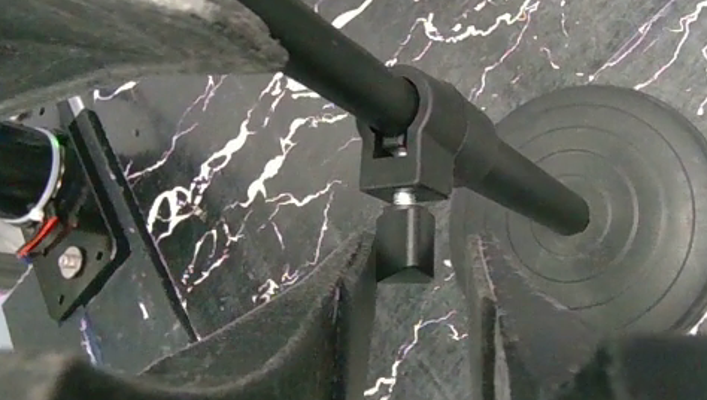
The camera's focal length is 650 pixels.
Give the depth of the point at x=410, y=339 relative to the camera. ~11.3 in
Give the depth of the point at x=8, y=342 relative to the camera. ~18.4 in
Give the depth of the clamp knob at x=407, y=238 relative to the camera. ~5.2 in
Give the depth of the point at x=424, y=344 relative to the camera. ~11.2 in
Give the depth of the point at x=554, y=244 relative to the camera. ~9.8 in
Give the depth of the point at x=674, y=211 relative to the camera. ~8.7 in
